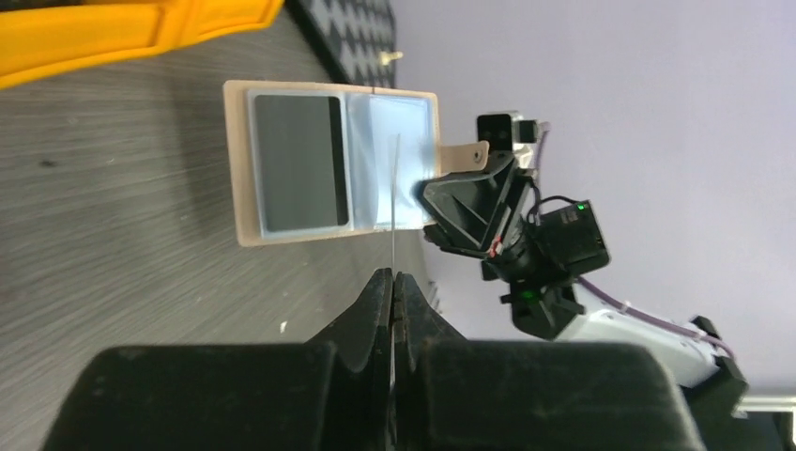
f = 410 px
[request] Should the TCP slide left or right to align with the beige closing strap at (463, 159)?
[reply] right
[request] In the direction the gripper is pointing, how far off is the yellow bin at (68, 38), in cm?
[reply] 7.7
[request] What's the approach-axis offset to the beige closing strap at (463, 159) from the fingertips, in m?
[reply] 0.161
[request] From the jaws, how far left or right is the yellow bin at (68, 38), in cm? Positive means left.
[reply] +12.7
